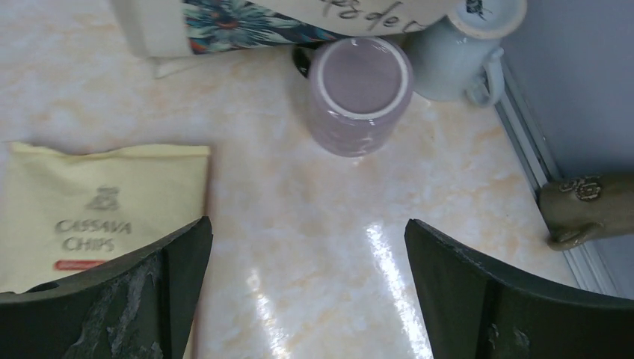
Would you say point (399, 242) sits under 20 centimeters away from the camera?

no

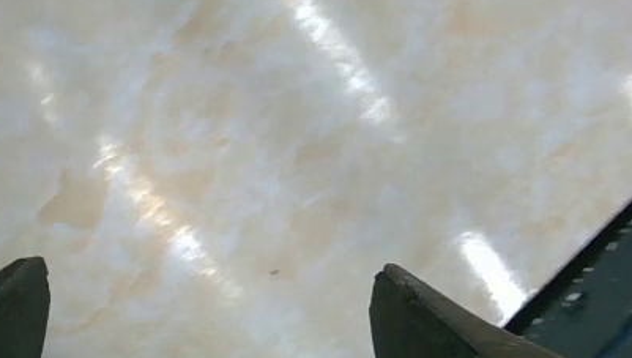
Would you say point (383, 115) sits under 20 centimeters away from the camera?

no

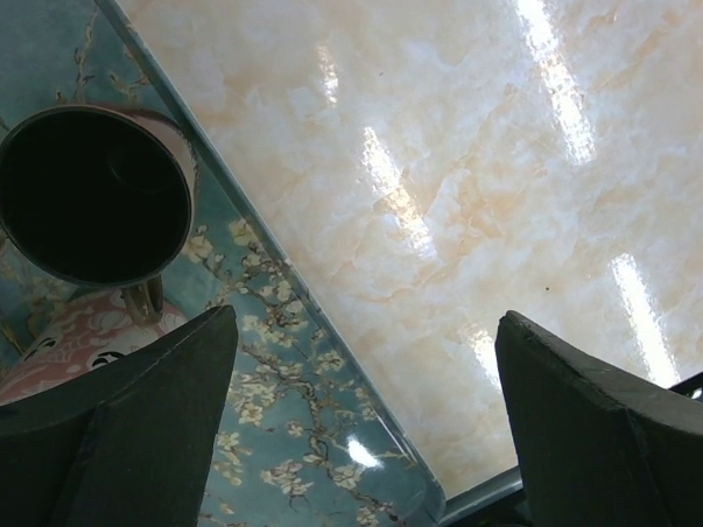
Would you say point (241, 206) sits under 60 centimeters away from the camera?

yes

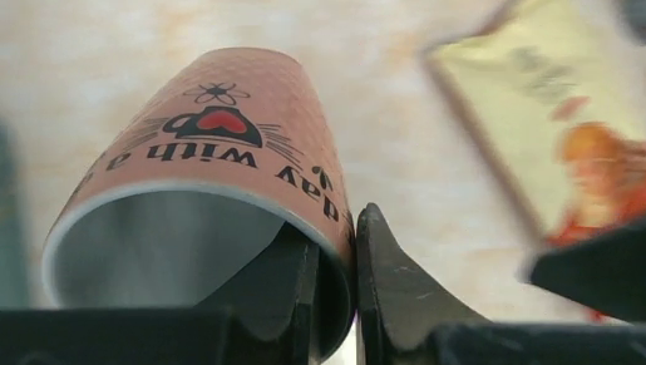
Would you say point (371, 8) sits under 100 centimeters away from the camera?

yes

